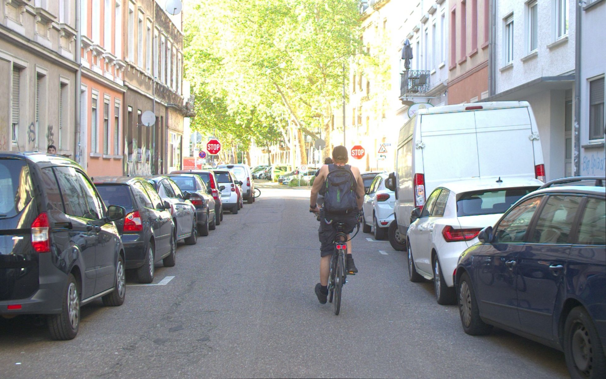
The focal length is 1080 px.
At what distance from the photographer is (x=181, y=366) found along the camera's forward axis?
839 cm

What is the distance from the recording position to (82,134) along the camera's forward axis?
30.5 meters

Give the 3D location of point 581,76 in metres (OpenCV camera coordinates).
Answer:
(5.58, -2.15, 21.53)

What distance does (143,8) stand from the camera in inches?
1649

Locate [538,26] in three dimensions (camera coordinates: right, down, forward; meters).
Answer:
(5.84, -3.89, 26.55)

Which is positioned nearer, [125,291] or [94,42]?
[125,291]

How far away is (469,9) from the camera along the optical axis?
36.8 meters

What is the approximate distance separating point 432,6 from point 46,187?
130ft

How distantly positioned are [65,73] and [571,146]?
1307 centimetres

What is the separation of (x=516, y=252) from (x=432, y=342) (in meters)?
1.25

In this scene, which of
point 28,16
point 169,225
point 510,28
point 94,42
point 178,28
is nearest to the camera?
point 169,225

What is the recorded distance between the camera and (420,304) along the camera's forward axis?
41.5ft

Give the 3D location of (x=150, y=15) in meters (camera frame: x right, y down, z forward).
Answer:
(-6.07, -6.81, 43.62)

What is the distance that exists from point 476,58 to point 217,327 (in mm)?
26107

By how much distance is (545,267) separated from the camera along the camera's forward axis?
8315 millimetres

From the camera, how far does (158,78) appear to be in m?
46.0

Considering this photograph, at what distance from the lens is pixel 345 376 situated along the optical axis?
802 centimetres

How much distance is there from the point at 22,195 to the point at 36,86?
16516 millimetres

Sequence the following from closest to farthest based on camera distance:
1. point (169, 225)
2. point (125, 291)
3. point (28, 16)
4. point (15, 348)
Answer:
point (15, 348) < point (125, 291) < point (169, 225) < point (28, 16)

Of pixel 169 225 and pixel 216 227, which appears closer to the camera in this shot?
pixel 169 225

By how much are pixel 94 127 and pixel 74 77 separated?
11.1 ft

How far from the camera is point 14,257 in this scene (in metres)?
9.05
